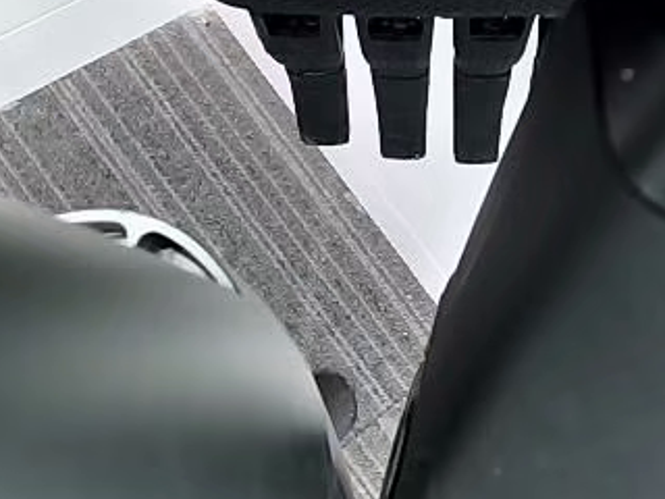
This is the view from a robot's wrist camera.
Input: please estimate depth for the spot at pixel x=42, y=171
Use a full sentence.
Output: The distance from the camera to the spot at pixel x=42, y=171 comes out to 64 centimetres.
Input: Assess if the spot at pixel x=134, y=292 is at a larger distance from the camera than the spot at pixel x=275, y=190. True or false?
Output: False.
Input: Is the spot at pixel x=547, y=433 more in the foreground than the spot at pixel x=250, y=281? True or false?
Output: True.
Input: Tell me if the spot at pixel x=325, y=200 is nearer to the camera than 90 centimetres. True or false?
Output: True.
